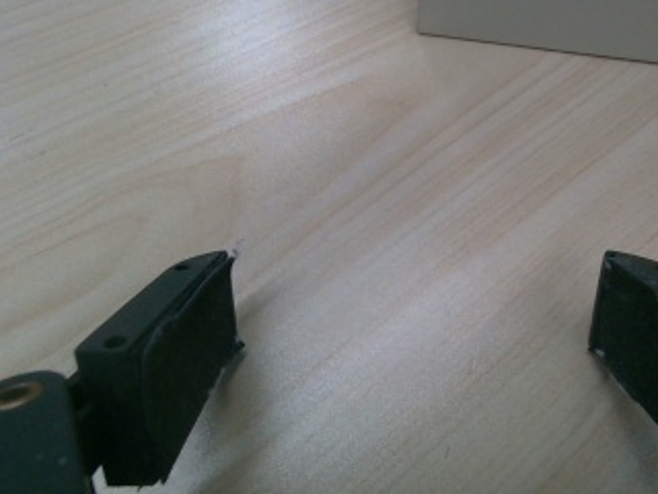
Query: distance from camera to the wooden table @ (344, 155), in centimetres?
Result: 13.3cm.
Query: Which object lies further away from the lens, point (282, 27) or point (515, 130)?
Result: Point (282, 27).
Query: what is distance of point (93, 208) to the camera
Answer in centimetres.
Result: 13.1cm.
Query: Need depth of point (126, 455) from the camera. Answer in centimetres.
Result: 6.6cm.
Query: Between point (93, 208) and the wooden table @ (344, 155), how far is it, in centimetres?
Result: 7.3cm.
